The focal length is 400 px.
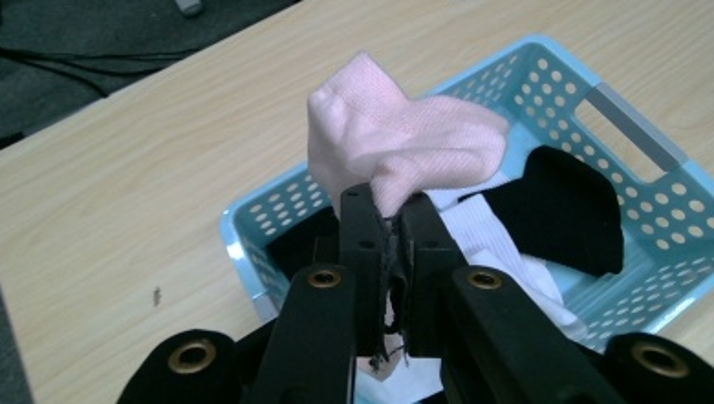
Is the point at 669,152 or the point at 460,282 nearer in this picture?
the point at 460,282

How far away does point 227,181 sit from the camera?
0.365 meters

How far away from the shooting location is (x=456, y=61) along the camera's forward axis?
0.414m

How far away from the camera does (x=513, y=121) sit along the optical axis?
0.380m

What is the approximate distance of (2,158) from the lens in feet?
1.245

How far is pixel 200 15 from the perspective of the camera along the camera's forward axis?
132.7cm

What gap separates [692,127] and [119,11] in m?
1.600

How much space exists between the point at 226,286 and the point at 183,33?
1.249m

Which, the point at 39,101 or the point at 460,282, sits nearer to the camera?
the point at 460,282

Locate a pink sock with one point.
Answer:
[409, 147]

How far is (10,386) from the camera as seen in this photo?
92.4 cm

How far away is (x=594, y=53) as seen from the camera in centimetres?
41.7

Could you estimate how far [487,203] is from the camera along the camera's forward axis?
326 mm

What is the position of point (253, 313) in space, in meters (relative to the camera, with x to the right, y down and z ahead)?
(-0.084, 0.091, 0.322)

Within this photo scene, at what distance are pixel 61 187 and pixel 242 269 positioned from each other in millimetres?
243

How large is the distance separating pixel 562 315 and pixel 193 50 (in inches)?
52.35

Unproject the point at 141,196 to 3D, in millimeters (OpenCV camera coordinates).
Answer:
(-199, -5, 361)

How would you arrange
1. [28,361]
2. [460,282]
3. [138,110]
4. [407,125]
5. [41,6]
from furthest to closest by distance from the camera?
1. [41,6]
2. [138,110]
3. [28,361]
4. [407,125]
5. [460,282]
